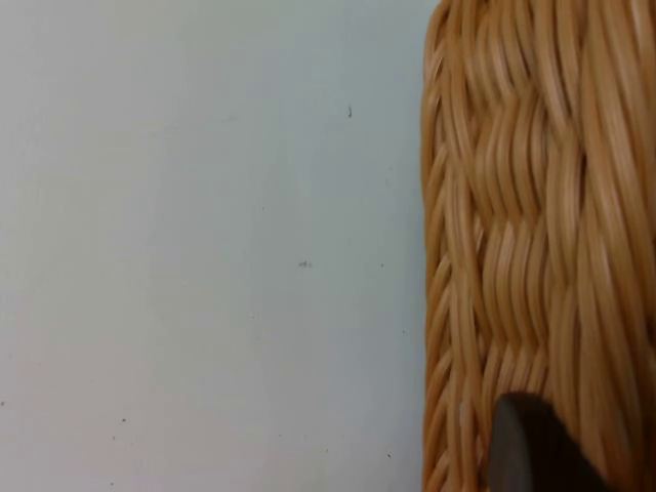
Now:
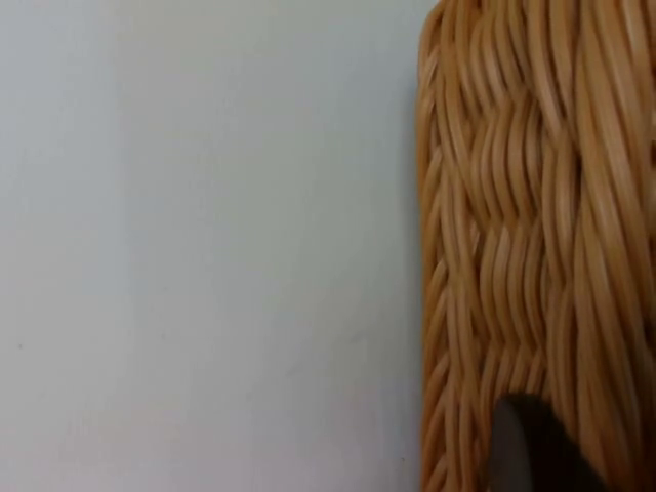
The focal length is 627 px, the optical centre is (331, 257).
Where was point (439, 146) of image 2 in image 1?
moved
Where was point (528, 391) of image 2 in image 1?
moved
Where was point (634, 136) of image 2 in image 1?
moved
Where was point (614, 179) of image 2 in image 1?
moved
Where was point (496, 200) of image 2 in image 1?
moved
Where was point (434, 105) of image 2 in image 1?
moved
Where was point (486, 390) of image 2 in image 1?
moved
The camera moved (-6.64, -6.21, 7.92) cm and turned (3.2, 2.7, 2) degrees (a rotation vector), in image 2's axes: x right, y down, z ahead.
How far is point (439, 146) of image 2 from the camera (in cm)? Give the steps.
Match in image 1: it moved, so can't triangulate
Estimated depth ≈ 15.5 cm
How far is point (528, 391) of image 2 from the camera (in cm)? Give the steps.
Match in image 1: it moved, so can't triangulate
Estimated depth ≈ 13.3 cm
